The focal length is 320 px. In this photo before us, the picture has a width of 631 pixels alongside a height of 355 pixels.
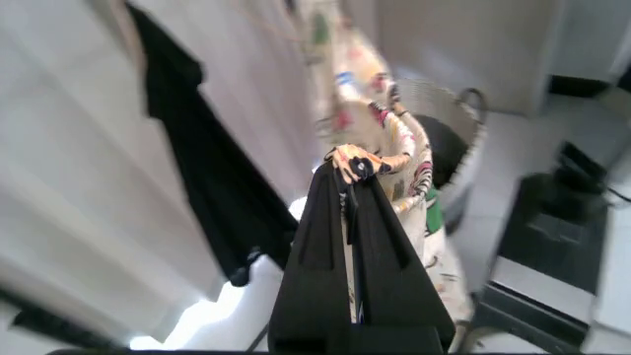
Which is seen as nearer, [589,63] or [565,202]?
[565,202]

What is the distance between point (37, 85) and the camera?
0.67 m

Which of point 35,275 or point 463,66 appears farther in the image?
point 463,66

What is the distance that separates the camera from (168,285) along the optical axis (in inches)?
41.64

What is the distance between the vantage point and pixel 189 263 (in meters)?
1.07

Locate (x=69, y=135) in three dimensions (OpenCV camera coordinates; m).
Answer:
(-0.557, -0.097, 0.732)

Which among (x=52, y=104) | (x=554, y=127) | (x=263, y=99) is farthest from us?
(x=554, y=127)

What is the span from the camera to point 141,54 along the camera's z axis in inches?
18.57

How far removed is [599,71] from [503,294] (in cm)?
138.5

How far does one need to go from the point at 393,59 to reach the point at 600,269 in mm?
1483

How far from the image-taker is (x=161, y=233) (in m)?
0.97

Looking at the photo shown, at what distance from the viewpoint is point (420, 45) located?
1.61 metres

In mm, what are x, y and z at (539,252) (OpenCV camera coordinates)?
(384, 127, 535)

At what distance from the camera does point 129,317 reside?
101.3 centimetres

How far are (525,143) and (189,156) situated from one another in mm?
1403

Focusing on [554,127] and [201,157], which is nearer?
[201,157]

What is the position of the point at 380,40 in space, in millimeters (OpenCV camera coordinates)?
(361, -726, 1698)

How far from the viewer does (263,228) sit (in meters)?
0.72

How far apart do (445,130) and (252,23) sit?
29.09 inches

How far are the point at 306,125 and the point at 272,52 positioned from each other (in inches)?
12.95

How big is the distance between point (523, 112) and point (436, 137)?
617 mm

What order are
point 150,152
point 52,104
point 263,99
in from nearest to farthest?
point 52,104
point 150,152
point 263,99

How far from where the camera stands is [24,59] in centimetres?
64.1
